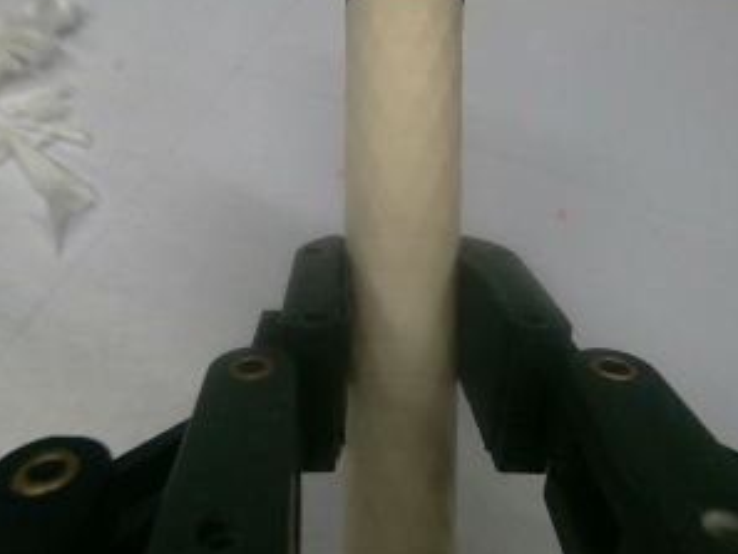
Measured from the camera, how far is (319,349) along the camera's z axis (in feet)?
0.253

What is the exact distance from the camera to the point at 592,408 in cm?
6.5

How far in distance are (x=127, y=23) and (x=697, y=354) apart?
247mm

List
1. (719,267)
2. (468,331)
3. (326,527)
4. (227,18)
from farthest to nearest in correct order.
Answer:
(227,18), (719,267), (326,527), (468,331)

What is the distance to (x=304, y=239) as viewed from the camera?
0.574 feet

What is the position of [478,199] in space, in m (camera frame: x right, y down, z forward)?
(0.037, -0.026, 0.185)

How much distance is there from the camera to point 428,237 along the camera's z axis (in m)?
0.091

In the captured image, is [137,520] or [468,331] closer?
[137,520]

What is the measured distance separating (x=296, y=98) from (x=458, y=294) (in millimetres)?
138

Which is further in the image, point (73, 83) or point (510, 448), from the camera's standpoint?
point (73, 83)

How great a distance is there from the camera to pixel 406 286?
0.091 metres

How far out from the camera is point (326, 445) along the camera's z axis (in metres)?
0.079

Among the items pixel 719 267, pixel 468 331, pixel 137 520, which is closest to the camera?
pixel 137 520

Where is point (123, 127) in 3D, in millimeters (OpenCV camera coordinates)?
(-91, -55, 196)

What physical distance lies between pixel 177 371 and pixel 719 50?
9.69 inches

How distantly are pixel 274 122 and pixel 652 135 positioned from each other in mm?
141

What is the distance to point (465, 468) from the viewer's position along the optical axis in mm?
143

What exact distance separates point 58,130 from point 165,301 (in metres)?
0.087

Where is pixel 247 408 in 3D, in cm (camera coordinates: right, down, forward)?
(-1.5, 1.6, 6.5)

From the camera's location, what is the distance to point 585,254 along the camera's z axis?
0.176m

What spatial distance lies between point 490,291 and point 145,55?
0.195 metres

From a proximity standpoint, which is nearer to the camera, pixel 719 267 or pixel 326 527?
pixel 326 527

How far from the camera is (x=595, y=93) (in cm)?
21.2
